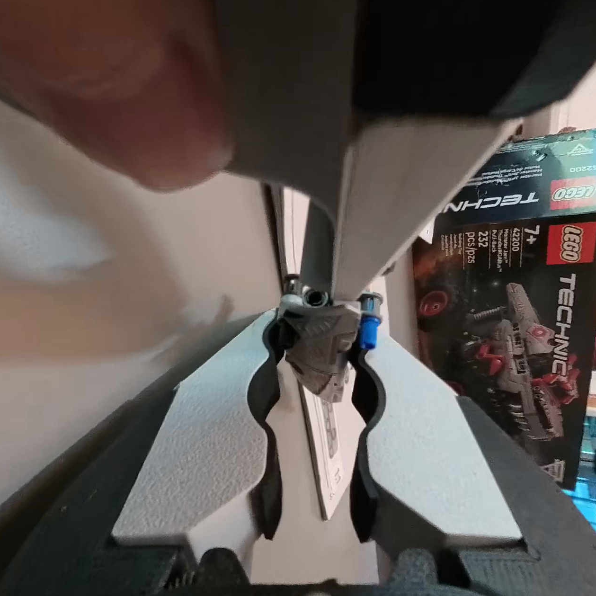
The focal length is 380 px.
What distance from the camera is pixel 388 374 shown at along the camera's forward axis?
0.096m

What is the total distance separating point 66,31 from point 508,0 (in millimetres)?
33

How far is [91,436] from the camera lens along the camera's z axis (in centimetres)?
8.9

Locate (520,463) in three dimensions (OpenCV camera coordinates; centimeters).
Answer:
(4.5, 3.3, 6.9)

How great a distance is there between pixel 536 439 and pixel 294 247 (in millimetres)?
323

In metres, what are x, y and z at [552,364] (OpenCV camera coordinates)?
(0.219, 0.060, 0.307)

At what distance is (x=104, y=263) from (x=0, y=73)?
0.062m

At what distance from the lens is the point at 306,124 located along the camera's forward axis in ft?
0.146

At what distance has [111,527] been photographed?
6.1cm

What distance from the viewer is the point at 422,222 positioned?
0.164ft

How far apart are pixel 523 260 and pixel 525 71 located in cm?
31.6

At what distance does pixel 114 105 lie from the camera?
0.132 feet

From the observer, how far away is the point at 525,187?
306mm

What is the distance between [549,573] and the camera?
0.050 metres

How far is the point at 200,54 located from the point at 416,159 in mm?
23

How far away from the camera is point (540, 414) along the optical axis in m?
0.324

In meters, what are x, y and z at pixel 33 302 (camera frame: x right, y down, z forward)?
(-0.054, 0.002, 0.082)

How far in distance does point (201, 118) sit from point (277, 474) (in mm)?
65
